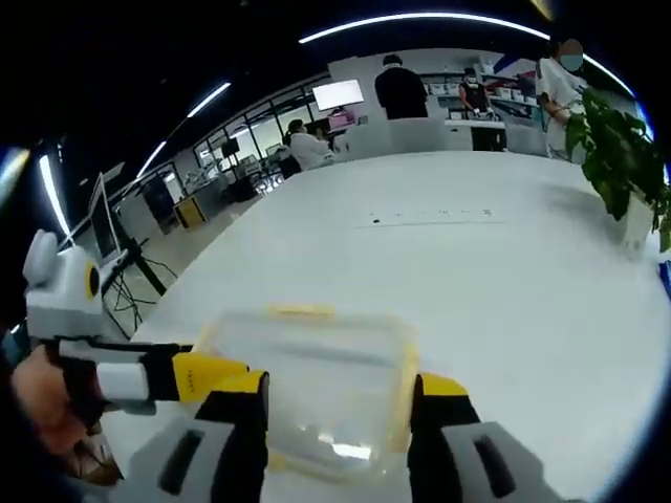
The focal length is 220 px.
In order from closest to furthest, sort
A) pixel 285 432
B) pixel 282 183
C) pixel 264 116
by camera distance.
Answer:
pixel 285 432 < pixel 282 183 < pixel 264 116

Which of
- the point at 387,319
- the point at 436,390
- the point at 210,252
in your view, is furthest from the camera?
the point at 210,252

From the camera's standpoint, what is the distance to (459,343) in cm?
17.4

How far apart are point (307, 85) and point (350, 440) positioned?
5.564 metres

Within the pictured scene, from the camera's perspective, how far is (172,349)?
0.144 m

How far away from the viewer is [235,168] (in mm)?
4273

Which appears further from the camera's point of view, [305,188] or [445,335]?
[305,188]

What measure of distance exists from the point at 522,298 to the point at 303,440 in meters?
0.256

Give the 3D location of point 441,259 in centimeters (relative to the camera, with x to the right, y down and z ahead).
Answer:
(13.7, -1.1, 26.4)

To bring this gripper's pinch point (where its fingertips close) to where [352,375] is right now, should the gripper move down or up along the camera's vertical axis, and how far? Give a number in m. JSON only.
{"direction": "down", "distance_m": 0.035}

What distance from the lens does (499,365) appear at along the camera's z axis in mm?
140

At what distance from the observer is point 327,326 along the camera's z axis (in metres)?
0.237

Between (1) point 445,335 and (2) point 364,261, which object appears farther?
(2) point 364,261

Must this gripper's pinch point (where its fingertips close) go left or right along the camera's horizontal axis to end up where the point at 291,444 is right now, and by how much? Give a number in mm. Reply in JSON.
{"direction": "left", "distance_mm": 47}

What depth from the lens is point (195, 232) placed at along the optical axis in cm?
375.0

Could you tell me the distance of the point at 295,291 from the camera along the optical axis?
30.3 centimetres

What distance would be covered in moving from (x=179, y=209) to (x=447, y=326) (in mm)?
5402

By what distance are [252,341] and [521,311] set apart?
31.0cm

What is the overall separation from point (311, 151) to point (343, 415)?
7.472ft

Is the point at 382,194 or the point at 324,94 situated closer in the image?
the point at 382,194

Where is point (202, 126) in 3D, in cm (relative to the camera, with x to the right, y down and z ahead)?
(-339.4, -361.1, 398.5)

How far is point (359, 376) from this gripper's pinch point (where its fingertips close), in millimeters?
53

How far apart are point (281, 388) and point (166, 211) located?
652.2 cm

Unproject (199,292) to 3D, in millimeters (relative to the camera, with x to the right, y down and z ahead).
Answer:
(-279, 51, 388)

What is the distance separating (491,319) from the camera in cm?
17.8

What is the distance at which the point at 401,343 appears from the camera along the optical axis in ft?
0.637

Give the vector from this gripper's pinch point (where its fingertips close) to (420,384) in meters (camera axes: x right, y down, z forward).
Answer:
(0.029, 0.001, -0.037)
